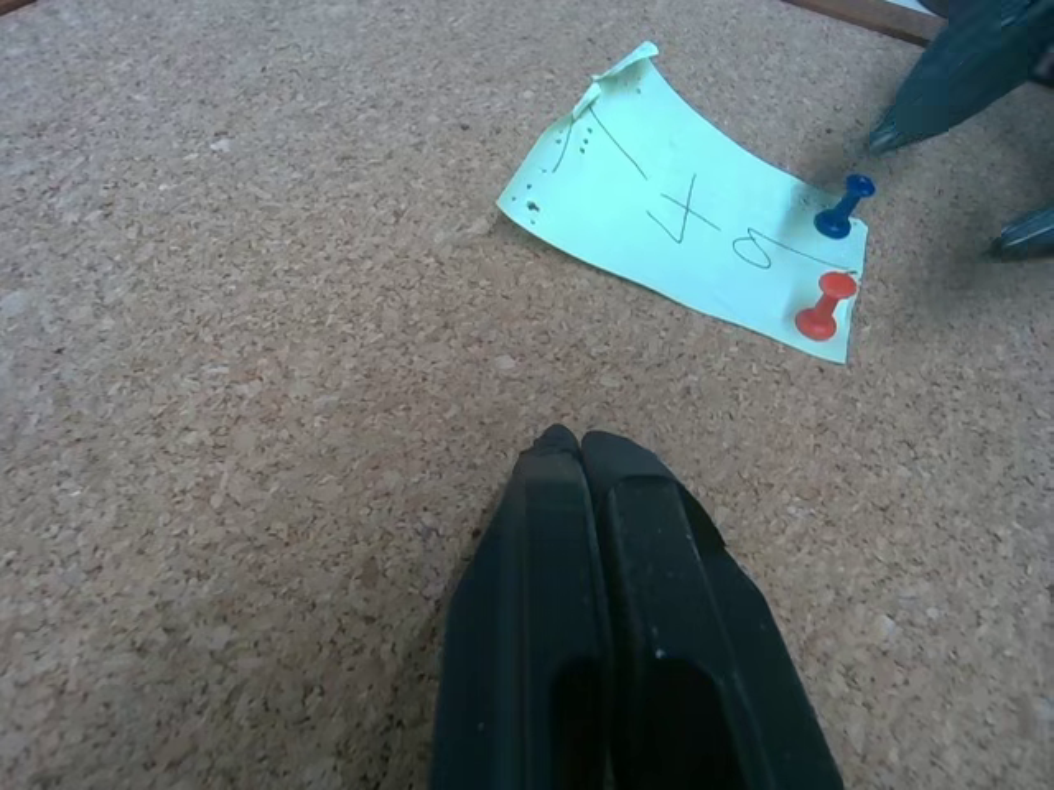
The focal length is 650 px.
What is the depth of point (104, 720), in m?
0.08
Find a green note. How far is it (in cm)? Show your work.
Position in the image: (685, 206)
Edges: (562, 118), (852, 321)
Apparent size = √((852 − 562)² + (321 − 118)²) = 354 px
Physical size ≈ 7.4 cm
Distance from the camera = focal length × physical size ÷ apparent size = 650 × 7.4 ÷ 354 = 13.6 cm
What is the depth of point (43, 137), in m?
0.14
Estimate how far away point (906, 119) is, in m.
0.13
